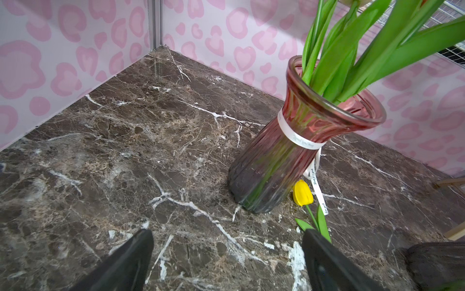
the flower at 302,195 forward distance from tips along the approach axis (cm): 16.9
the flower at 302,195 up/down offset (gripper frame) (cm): down by 12.8
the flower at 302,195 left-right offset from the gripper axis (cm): right by 14.2
